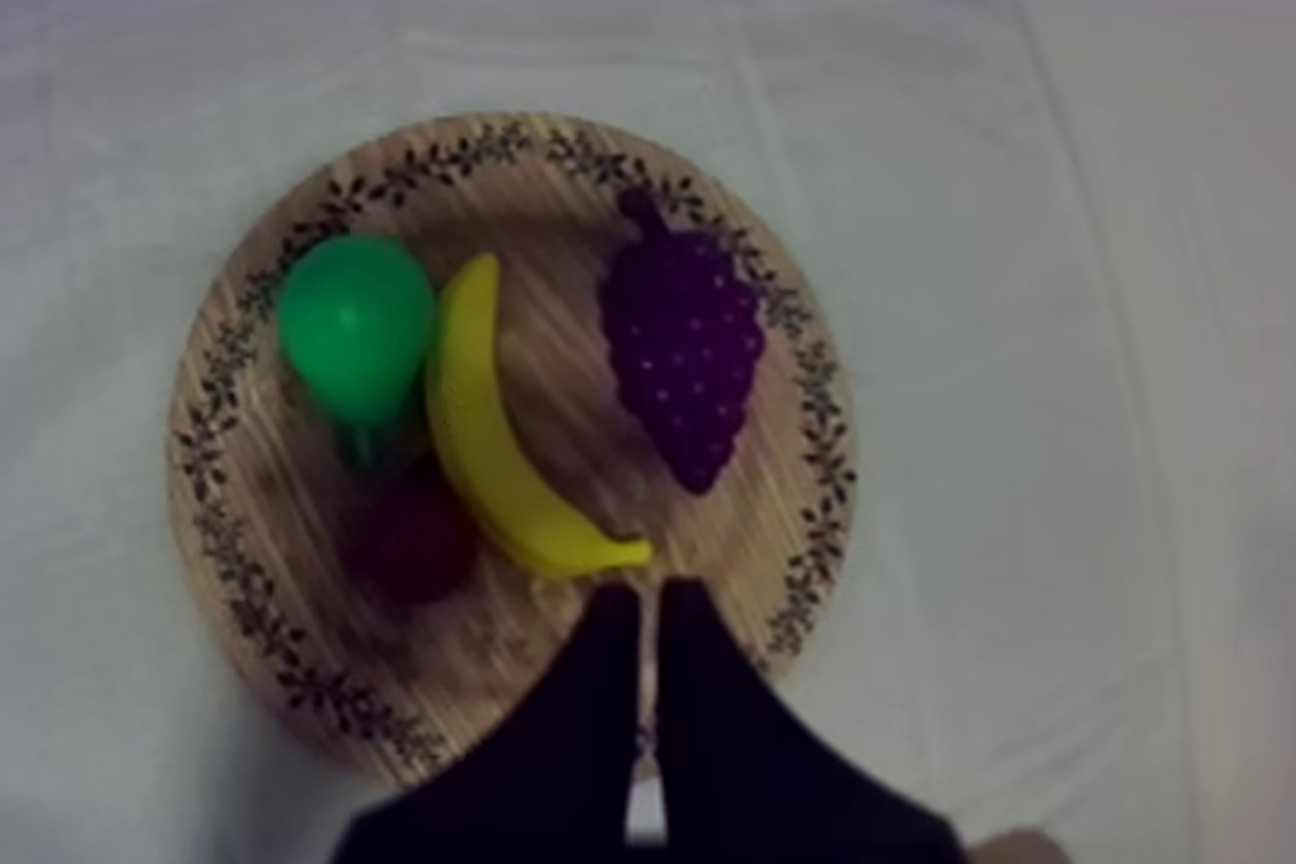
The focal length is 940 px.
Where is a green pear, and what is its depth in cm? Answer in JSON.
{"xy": [355, 319], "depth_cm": 32.9}
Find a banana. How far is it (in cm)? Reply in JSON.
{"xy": [476, 442], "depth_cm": 36.3}
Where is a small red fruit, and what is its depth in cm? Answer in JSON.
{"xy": [413, 532], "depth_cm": 34.6}
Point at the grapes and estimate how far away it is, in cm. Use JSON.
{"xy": [684, 346], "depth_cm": 37.8}
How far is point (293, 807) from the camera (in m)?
0.360
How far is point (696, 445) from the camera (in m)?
0.394
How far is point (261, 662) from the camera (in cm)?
35.3
